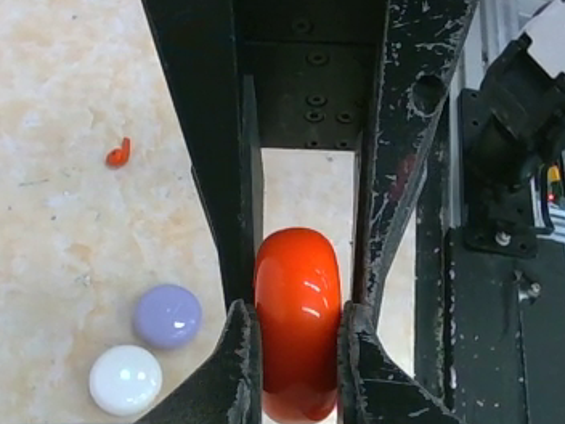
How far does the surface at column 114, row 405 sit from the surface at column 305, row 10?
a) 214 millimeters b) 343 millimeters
b
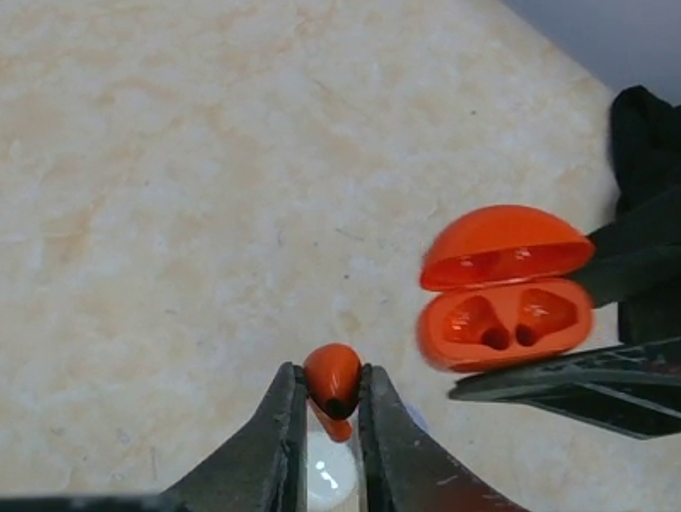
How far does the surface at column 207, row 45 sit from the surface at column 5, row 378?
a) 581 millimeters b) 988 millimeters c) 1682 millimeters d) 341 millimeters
d
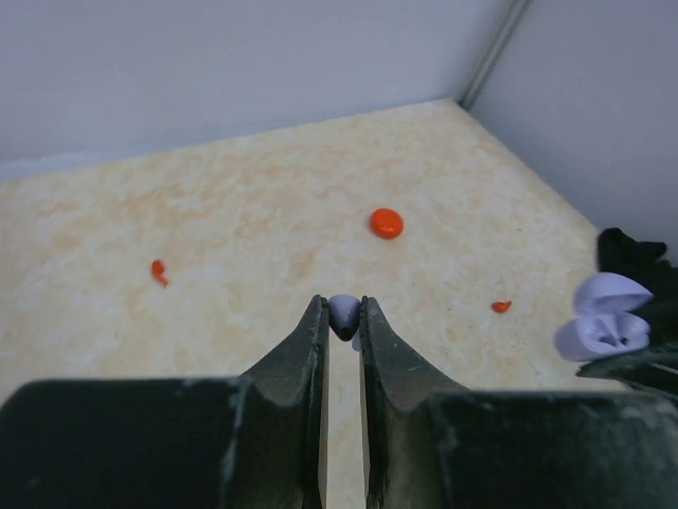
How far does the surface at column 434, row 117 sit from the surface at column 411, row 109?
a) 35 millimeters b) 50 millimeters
b
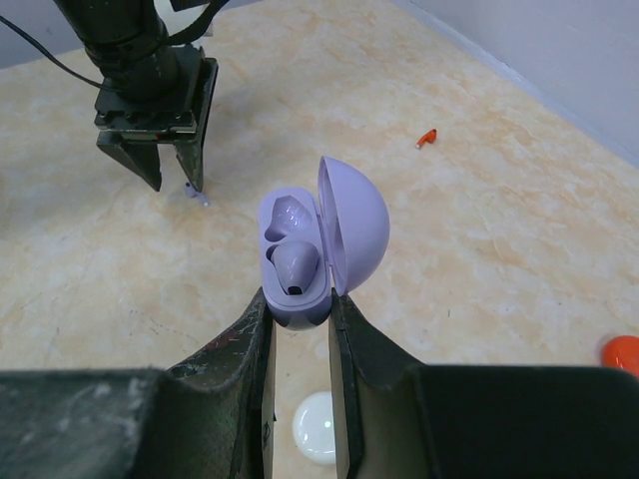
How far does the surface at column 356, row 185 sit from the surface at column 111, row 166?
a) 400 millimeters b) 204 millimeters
a
